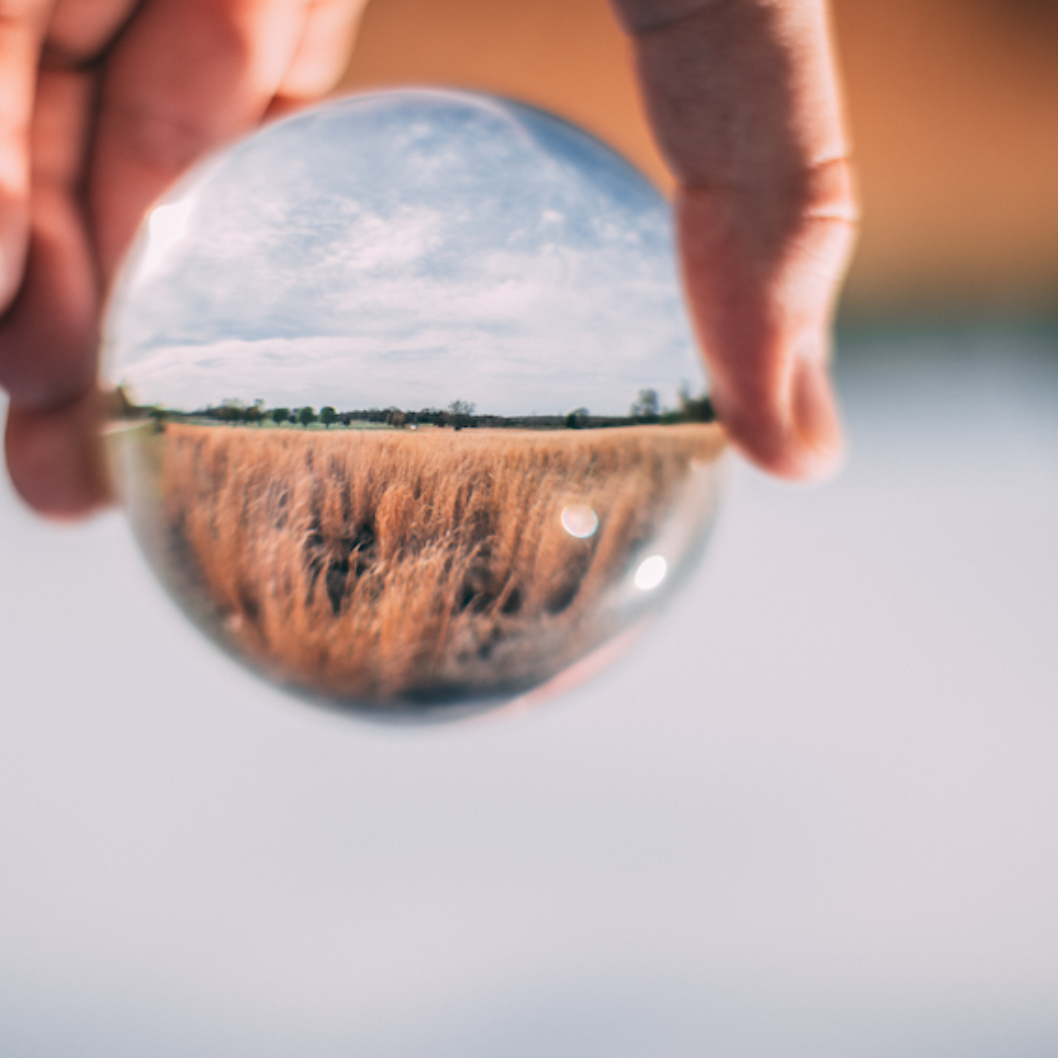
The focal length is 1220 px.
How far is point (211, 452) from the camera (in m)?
0.145
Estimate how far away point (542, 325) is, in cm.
13.9
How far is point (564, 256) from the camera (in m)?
0.142
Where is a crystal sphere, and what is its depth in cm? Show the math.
Pixel: (411, 400)
Edges: (277, 125), (551, 685)
Apparent size = sqrt((551 - 277)^2 + (685 - 125)^2) = 623 px
Physical size ≈ 7.4 cm
Depth = focal length * physical size / apparent size = 1220 * 7.4 / 623 = 14.5 cm
